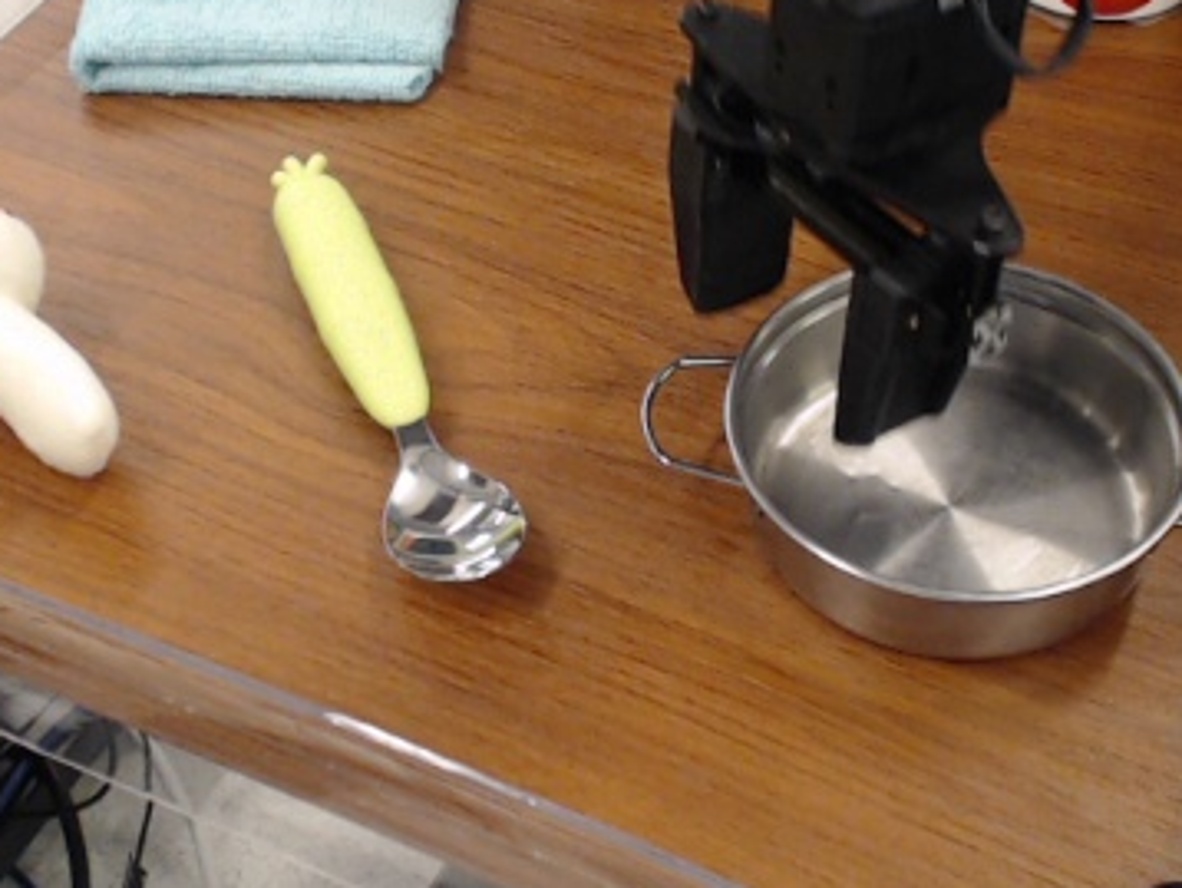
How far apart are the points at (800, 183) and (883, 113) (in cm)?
3.5
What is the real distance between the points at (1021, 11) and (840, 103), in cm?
4.4
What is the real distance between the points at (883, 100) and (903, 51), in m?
0.011
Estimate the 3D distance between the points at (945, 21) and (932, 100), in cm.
1.8
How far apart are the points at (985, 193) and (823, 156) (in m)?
0.034
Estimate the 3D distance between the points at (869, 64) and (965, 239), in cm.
3.9
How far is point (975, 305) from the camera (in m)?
0.394
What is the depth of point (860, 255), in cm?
41.9
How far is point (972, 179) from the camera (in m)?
0.396
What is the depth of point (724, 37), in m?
0.436
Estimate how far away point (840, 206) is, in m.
0.419
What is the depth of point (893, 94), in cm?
39.7
